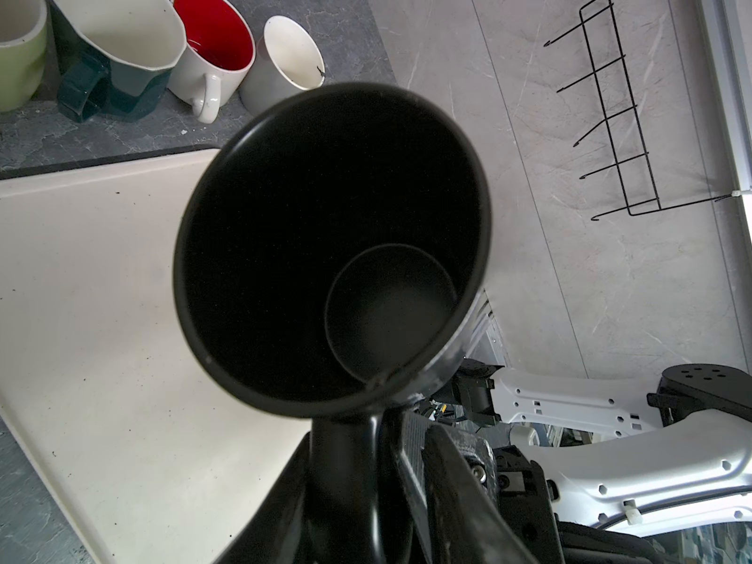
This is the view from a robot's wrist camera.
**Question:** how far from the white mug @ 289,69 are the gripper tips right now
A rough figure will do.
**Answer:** around 42 cm

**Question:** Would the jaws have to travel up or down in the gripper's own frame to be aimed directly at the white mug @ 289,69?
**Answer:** up

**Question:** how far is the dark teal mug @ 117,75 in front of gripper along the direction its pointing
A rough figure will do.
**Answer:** around 23 cm

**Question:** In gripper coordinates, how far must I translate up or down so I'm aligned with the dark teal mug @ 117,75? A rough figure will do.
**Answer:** up 10 cm

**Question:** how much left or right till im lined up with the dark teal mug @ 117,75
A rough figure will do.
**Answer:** left 20 cm

